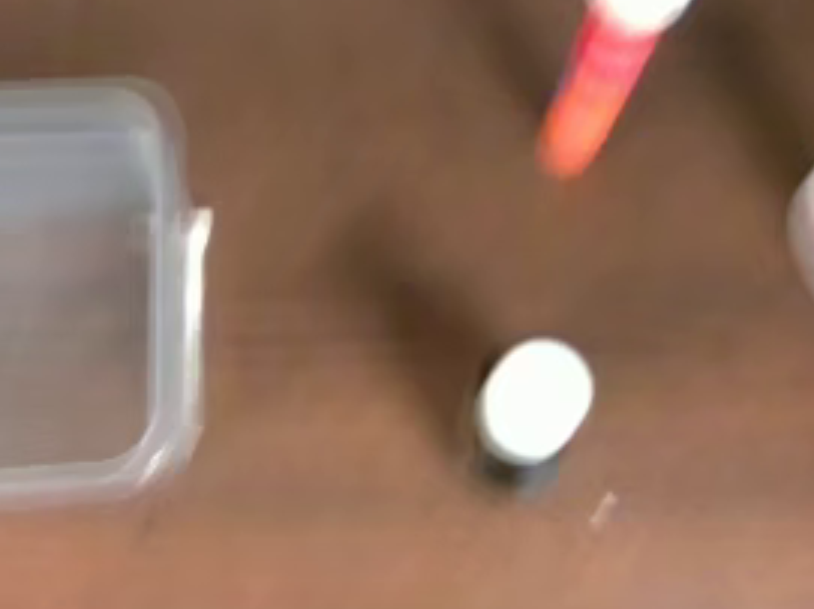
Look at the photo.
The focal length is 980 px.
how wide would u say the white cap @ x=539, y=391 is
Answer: Approx. 4.1 centimetres
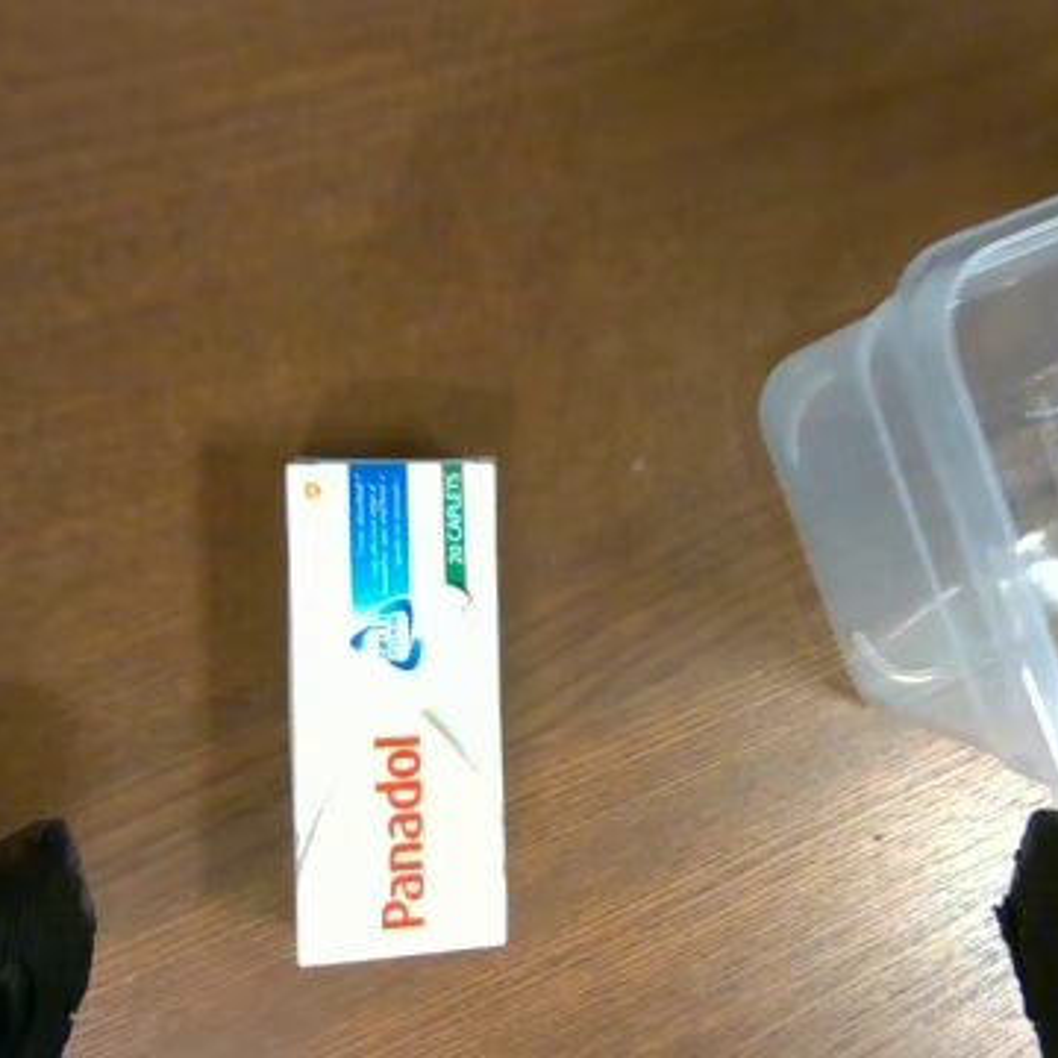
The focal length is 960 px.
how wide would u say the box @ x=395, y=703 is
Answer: Approx. 5.0 centimetres
